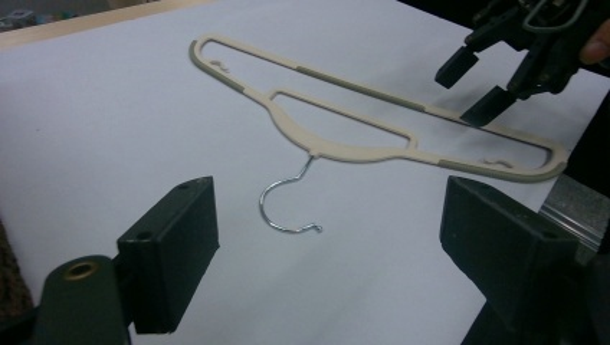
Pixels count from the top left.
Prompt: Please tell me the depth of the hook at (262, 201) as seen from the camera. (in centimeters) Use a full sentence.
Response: By my estimate, the hook at (262, 201) is 23.5 cm from the camera.

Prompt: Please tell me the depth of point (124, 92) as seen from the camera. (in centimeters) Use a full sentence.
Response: By my estimate, point (124, 92) is 30.8 cm from the camera.

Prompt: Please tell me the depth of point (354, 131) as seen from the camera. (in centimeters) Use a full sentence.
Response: By my estimate, point (354, 131) is 30.3 cm from the camera.

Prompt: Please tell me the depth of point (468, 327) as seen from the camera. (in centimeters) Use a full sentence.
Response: By my estimate, point (468, 327) is 18.8 cm from the camera.

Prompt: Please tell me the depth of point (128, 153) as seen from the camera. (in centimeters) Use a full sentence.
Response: By my estimate, point (128, 153) is 25.6 cm from the camera.

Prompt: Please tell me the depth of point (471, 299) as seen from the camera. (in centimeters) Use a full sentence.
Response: By my estimate, point (471, 299) is 20.0 cm from the camera.

